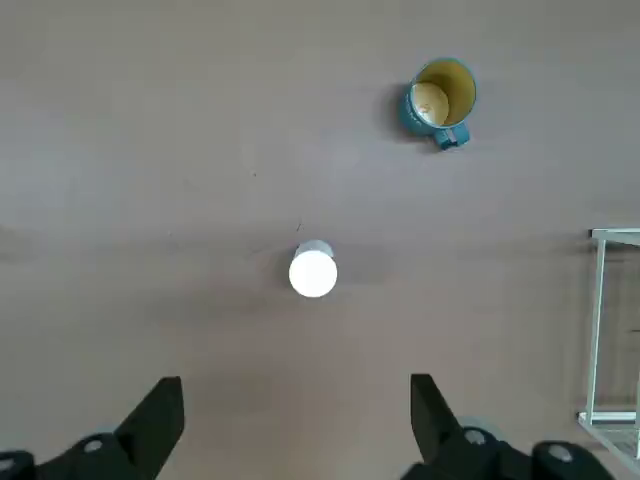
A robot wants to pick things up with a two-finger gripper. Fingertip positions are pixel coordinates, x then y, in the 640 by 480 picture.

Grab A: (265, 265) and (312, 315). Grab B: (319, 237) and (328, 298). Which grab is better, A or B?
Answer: B

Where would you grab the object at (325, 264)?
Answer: [[283, 266], [342, 273]]

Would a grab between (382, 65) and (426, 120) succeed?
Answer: No

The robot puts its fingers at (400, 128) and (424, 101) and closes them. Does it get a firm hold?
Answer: Yes

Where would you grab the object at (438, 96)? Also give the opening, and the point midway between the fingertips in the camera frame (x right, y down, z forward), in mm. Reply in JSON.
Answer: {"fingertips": [[406, 82], [448, 130]], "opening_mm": 90, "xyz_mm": [151, -192, 549]}

